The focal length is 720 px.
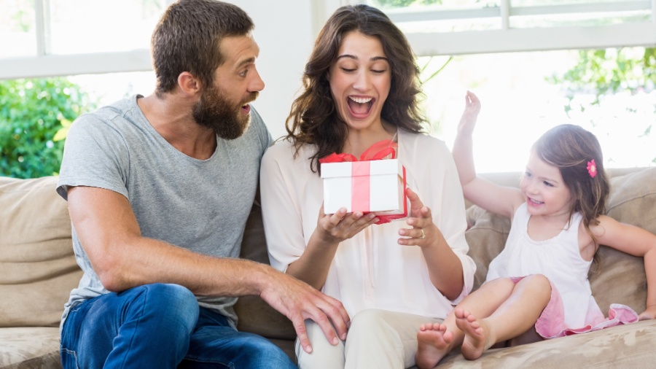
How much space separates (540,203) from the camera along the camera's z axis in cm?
204

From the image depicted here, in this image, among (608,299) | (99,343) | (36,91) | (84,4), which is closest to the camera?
(99,343)

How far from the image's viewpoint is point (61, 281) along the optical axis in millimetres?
2176

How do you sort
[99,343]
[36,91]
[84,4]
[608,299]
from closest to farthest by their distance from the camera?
[99,343]
[608,299]
[84,4]
[36,91]

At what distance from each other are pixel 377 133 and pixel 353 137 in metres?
0.07

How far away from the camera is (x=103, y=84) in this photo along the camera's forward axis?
4758 millimetres

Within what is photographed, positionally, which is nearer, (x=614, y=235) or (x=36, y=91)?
(x=614, y=235)

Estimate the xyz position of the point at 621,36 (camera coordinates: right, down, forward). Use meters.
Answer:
(1.02, -0.51, 2.51)

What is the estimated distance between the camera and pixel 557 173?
2.03 m

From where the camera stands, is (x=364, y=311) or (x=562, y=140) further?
(x=562, y=140)

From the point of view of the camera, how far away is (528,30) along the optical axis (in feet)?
8.33

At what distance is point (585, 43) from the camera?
2.52 metres

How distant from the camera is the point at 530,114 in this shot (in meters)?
4.49

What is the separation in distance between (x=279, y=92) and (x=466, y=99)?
76 centimetres

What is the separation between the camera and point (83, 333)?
1651 millimetres

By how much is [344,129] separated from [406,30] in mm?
756

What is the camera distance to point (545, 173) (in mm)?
2041

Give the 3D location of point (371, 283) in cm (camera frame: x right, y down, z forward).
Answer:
(11, 25, 184)

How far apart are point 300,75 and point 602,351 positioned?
58.0 inches

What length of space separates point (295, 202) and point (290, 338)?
417mm

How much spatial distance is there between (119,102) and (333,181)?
26.7 inches

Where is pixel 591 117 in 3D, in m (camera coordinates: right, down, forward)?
(1.53, -0.39, 4.18)

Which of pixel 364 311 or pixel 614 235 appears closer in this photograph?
pixel 364 311
